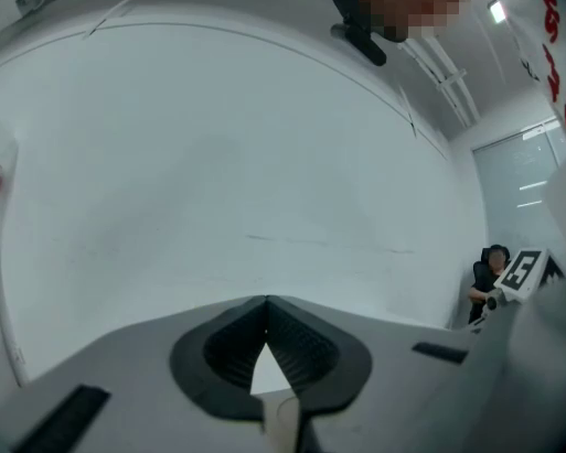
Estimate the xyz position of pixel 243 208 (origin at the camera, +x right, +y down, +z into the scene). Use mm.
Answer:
(-115, -51, 471)

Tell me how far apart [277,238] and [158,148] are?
0.451 meters

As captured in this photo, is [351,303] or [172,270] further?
[351,303]

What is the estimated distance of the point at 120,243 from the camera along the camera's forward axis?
323mm

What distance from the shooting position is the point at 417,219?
2.807 ft

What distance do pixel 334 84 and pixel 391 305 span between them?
113.6cm

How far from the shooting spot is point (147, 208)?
35.9 centimetres

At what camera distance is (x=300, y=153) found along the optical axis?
560 millimetres

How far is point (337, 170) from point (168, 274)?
67.1cm

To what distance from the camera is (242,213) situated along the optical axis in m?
0.469

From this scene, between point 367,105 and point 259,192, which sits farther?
point 367,105

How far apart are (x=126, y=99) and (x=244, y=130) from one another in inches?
16.95

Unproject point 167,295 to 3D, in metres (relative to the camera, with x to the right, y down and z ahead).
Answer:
(-0.305, 0.193, 0.369)

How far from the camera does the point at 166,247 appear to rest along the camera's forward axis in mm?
378

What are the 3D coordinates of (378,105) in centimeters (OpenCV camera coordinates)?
(61.2, -72.9, 82.0)

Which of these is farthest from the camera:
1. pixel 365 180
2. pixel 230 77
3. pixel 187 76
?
pixel 365 180

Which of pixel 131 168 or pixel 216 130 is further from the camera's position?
pixel 216 130

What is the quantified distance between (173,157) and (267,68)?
0.552 m

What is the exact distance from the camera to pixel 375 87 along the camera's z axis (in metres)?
0.843

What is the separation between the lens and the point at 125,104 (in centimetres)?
31.5

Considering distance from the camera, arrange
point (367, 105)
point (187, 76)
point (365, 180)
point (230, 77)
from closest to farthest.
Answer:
point (187, 76), point (230, 77), point (365, 180), point (367, 105)

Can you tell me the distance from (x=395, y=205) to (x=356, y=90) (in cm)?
66.8

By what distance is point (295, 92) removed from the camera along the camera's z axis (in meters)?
0.575
